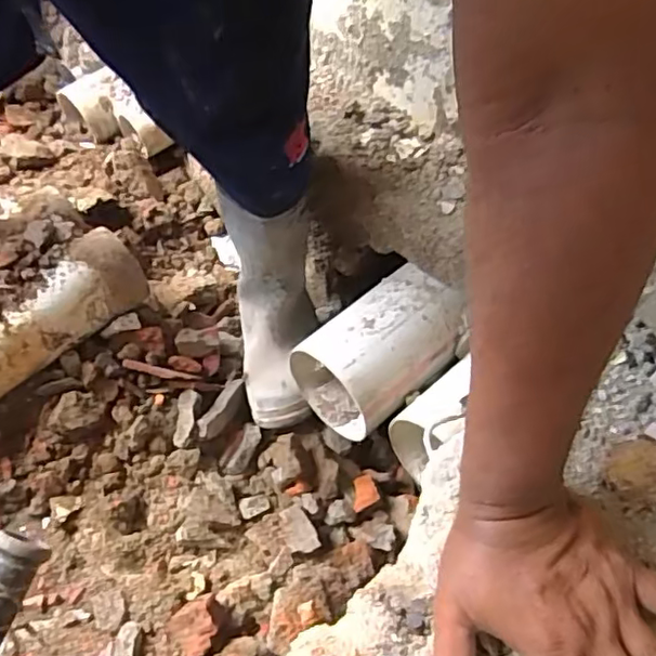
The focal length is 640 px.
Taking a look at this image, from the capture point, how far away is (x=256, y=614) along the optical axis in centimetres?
70.7

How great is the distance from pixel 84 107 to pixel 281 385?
0.709 m

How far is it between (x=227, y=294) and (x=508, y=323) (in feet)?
2.862

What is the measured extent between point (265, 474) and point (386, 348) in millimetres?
248

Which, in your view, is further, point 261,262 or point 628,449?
point 261,262

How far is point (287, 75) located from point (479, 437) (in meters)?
0.466

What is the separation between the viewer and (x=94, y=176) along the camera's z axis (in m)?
1.149

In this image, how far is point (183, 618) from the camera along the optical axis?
68.3 cm

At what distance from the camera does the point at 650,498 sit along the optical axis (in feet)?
1.272

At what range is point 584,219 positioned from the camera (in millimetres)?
238

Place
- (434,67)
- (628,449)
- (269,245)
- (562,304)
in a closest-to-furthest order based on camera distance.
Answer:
1. (562,304)
2. (628,449)
3. (434,67)
4. (269,245)

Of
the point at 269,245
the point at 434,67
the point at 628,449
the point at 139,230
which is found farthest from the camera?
the point at 139,230

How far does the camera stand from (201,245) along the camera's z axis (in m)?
1.160

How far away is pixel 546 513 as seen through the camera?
0.350 meters

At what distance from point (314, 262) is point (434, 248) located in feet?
0.980

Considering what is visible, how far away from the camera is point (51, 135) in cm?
121.2

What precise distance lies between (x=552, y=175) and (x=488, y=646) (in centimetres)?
26.2

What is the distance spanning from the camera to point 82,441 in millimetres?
812

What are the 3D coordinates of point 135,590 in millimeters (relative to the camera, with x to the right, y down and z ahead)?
(-218, 298, 717)

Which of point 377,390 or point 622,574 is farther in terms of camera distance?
point 377,390

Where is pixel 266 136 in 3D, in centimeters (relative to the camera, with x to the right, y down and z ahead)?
(-6.3, -19.8, 66.8)

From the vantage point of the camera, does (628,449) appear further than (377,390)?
No

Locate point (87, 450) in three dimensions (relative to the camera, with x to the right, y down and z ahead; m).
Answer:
(-0.309, 0.158, 0.816)
